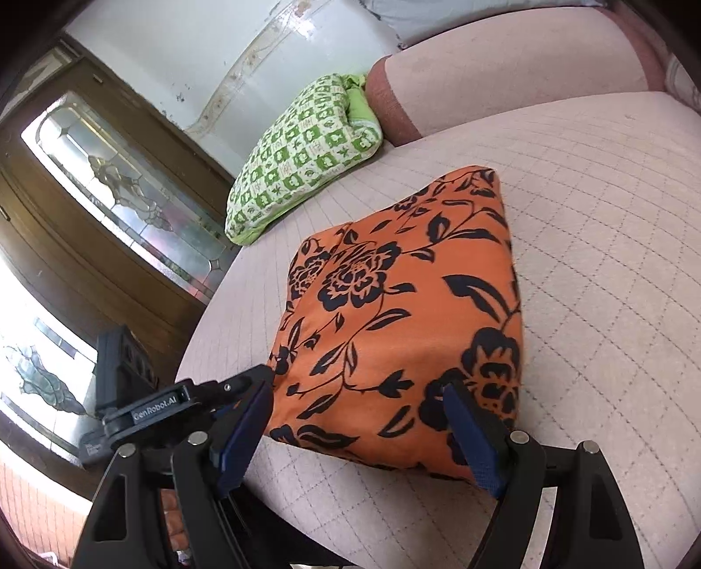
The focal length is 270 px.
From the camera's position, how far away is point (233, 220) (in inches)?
27.10

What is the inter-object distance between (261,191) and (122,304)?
0.643 meters

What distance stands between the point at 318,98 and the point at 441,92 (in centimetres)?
27.9

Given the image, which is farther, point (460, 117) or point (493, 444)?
point (460, 117)

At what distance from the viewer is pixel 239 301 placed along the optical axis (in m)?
0.511

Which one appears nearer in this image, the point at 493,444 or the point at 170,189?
the point at 493,444

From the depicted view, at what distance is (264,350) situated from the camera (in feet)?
1.114

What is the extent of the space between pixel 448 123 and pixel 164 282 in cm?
102.0

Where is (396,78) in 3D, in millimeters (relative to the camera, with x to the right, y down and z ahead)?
(104, -486, 492)

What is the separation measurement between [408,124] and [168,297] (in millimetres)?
954

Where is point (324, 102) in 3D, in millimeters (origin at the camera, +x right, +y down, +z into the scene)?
(-60, -412, 509)

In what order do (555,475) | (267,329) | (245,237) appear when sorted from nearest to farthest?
1. (555,475)
2. (267,329)
3. (245,237)

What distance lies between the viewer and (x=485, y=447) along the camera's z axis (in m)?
0.066

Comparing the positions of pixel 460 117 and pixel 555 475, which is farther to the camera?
pixel 460 117

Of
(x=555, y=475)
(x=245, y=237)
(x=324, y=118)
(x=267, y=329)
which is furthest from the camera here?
(x=245, y=237)

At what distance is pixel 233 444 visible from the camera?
0.068 meters

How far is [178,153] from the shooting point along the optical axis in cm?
79.7

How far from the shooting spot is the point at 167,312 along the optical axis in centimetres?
83.3

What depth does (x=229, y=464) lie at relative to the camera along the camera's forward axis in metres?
0.063

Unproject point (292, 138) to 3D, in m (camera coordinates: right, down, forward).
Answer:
(-0.132, -0.337, 0.550)

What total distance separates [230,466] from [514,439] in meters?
0.091

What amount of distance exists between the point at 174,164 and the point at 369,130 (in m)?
0.777

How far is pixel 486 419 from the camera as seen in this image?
0.078 metres
